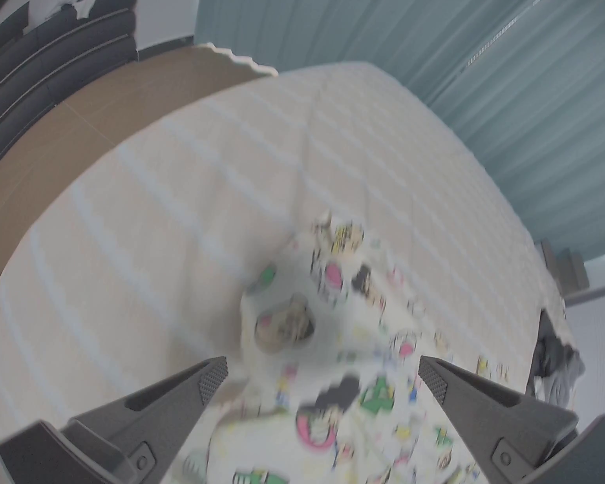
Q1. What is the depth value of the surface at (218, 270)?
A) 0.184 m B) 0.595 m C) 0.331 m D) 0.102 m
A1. A

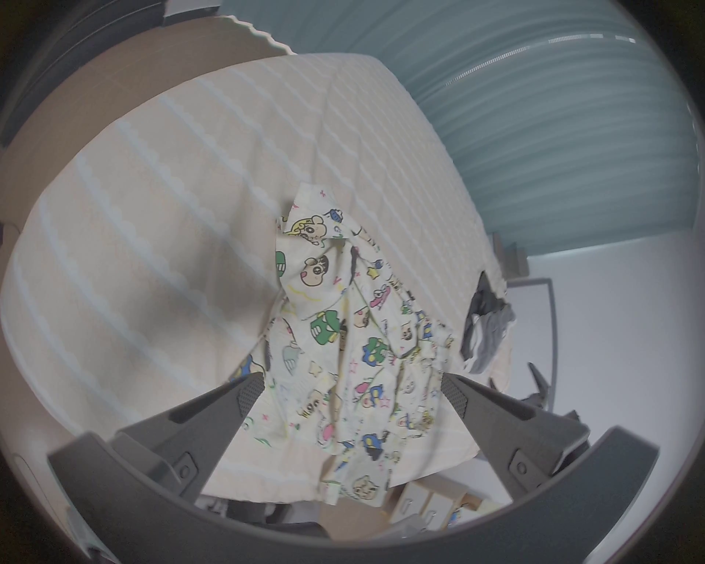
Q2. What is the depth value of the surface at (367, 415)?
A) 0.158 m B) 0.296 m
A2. B

